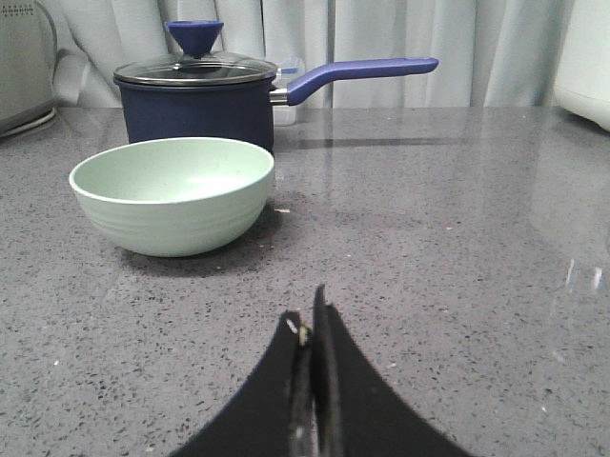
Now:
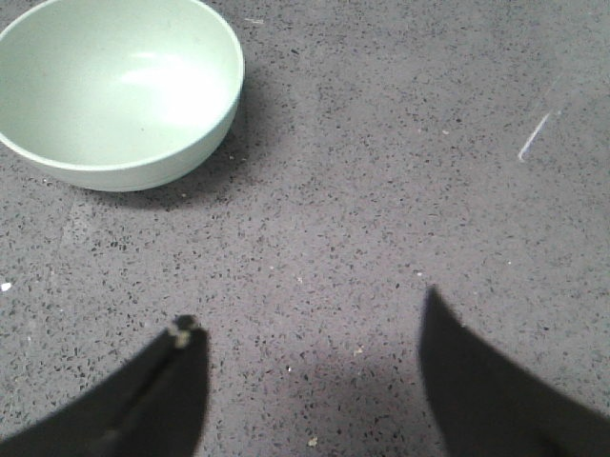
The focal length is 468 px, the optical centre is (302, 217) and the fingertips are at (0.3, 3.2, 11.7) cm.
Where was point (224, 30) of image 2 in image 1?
[260, 155]
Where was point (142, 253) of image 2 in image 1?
[177, 303]
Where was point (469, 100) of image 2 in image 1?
[465, 212]
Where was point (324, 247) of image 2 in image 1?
[348, 295]
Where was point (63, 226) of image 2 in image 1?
[108, 288]
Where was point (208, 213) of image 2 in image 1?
[239, 278]
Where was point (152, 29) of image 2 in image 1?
[204, 169]
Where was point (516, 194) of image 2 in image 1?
[525, 260]
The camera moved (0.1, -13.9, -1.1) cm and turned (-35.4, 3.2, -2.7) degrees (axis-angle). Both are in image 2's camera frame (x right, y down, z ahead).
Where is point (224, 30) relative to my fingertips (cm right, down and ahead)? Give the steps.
Match in image 1: (260, 155)
Lens distortion: small
Corrected for the turn = (260, 155) rotated by (35.4, -3.2, 2.7) degrees = (225, -225)
Parallax in y = -225 - 30 = -255 px
Pixels from centre = -225 - 217 = -442 px
Depth = (focal length * move down - pixels from centre * move ahead) / parallax = (468 * (-13.9) - (-442) * (-1.1)) / (-255) = (-6505.2 - 486.2) / (-255) = -6991.4 / (-255) = 27.4 cm
Right of the camera = (x - centre x) * depth / focal length = (224 - 302) * 27.4 / 468 = -4.6 cm
Down from the camera = (y - centre y) * depth / focal length = (30 - 217) * 27.4 / 468 = -10.9 cm
Offset = (right, down, depth) - fingertips = (-4.6, -10.9, 27.4) - (0.3, 3.2, 11.7) = (-4.9, -14.1, 15.7) cm
Is that point where the fingertips would close? no
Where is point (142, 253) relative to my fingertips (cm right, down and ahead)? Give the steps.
Match in image 1: (177, 303)
Lens distortion: small
Corrected for the turn = (177, 303) rotated by (35.4, -3.2, 2.7) degrees = (138, -10)
Parallax in y = -10 - 253 = -263 px
Pixels from centre = -10 - 217 = -227 px
Depth = (focal length * move down - pixels from centre * move ahead) / parallax = (468 * (-13.9) - (-227) * (-1.1)) / (-263) = (-6505.2 - 249.7) / (-263) = -6754.9 / (-263) = 25.7 cm
Right of the camera = (x - centre x) * depth / focal length = (142 - 302) * 25.7 / 468 = -8.8 cm
Down from the camera = (y - centre y) * depth / focal length = (253 - 217) * 25.7 / 468 = 2.0 cm
Offset = (right, down, depth) - fingertips = (-8.8, 2.0, 25.7) - (0.3, 3.2, 11.7) = (-9.1, -1.2, 14.0) cm
Is that point where the fingertips would close? no
